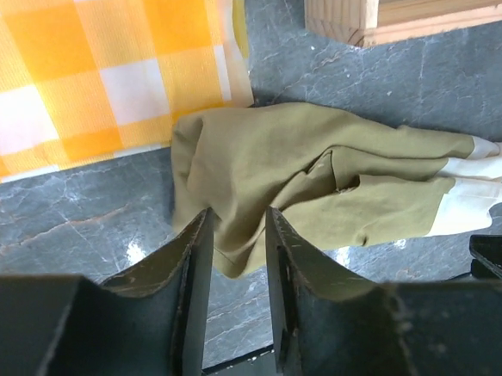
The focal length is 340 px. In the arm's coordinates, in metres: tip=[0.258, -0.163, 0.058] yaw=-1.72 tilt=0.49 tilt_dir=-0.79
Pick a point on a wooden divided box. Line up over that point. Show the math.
Wooden divided box: at (359, 3)
Where the gripper would land: (223, 184)
Error right in the image ≈ 0.048 m
Error up in the image ≈ 0.082 m
Image right, in the arm's axes = (cos(yaw), sin(yaw)) = (cos(-1.72), sin(-1.72)) = (-0.149, -0.989)
Image up, in the arm's axes = (-sin(yaw), cos(yaw)) = (0.989, -0.149)
Move = error right · image right + error up · image up = 0.048 · (-0.149, -0.989) + 0.082 · (0.989, -0.149) = (0.074, -0.060) m
Goal = tip + move = (0.258, -0.163) + (0.074, -0.060) = (0.332, -0.223) m
Distance to move = √(0.074² + (-0.060)²) = 0.095 m
Lined up to begin with (within 0.02 m)? 0.095 ≥ 0.02, so no
